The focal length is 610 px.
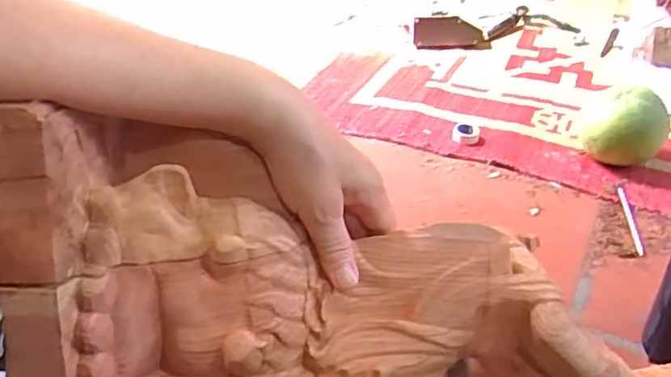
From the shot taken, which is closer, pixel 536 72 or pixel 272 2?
pixel 536 72

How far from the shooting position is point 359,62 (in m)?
1.388

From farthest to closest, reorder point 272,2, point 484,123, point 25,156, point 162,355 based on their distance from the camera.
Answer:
1. point 272,2
2. point 484,123
3. point 162,355
4. point 25,156

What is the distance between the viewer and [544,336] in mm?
363

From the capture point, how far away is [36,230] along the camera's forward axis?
0.949 feet

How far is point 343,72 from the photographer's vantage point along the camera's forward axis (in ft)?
4.470

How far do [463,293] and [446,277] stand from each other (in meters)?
0.014

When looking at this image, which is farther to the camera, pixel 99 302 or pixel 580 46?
pixel 580 46

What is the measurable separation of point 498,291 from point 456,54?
113.8cm

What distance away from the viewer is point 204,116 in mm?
324

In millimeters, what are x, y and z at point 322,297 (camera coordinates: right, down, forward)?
(-8, 66, 369)

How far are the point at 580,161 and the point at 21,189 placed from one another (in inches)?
36.66

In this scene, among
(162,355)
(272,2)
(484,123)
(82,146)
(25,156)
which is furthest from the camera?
(272,2)

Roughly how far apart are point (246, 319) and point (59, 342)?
0.316ft

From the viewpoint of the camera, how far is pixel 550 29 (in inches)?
60.96

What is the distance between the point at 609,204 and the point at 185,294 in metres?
0.790

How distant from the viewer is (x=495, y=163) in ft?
3.384

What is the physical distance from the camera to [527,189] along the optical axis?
979 mm

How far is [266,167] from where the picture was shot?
1.194 feet

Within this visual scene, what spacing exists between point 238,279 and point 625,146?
2.757 ft

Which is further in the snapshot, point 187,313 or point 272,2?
point 272,2

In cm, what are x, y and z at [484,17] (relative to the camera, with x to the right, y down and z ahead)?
(38.4, -44.0, 156.0)

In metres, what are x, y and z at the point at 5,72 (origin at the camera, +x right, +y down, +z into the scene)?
(-0.145, -0.051, 0.266)
